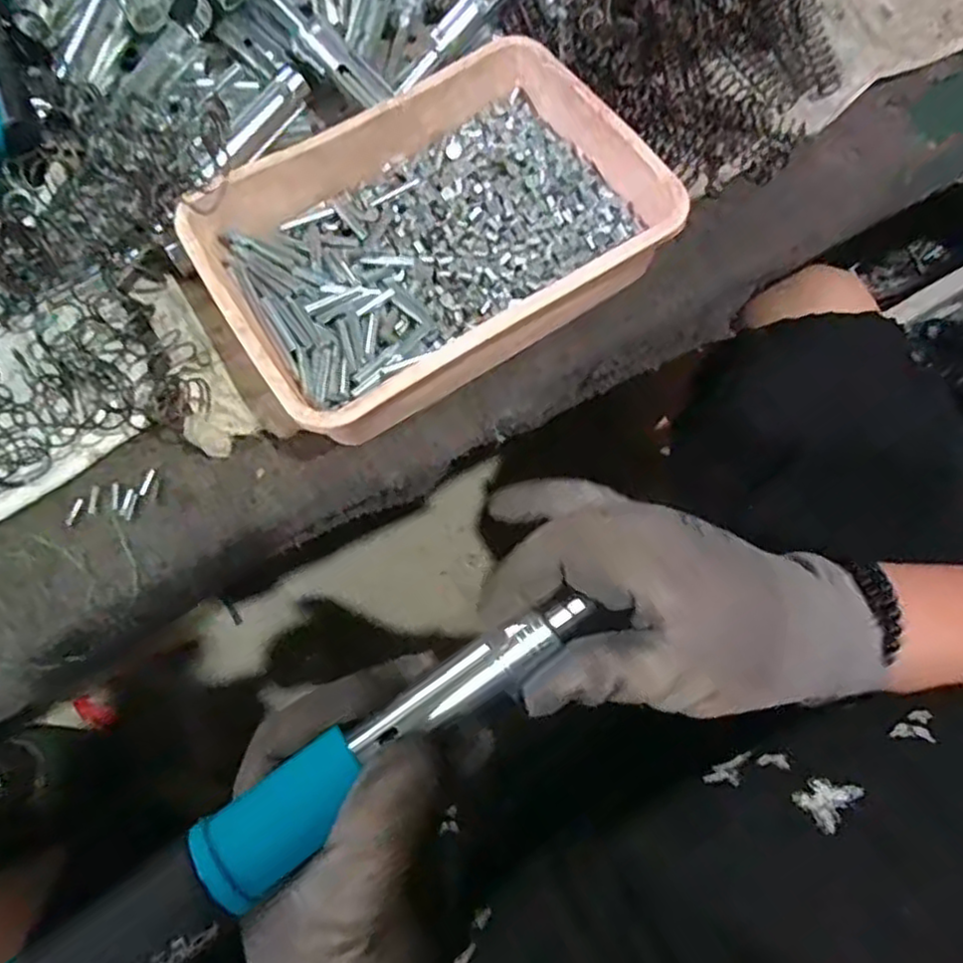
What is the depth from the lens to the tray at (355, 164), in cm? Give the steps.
Edges: (240, 347), (624, 121)
Real size parallel to the image plane ≈ 20.9 cm
Size in pixels = √((624 - 240)² + (347 - 121)²) = 446 px
Focal length ≈ 700 px
Distance from the camera = focal length · real size / size in pixels = 700 · 20.9 / 446 = 32.8 cm
